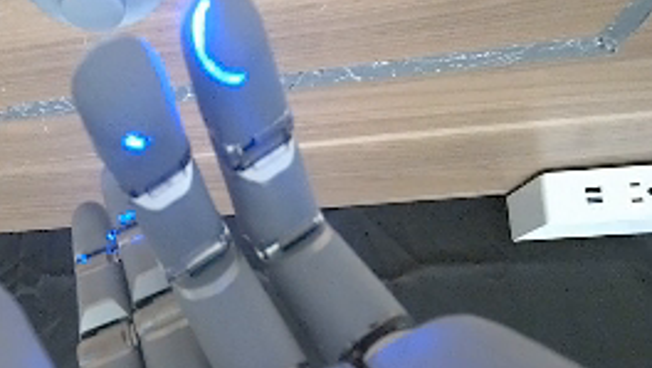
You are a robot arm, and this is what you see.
What's the distance from my viewpoint to the spot at pixel (314, 85)?
0.355 m

What's the distance from my viewpoint to the spot at pixel (18, 23)?
0.249 m

What's the distance from my viewpoint to the spot at pixel (472, 300)?
0.592 m

What's the distance from my viewpoint to the spot at pixel (542, 272)?
0.609 m

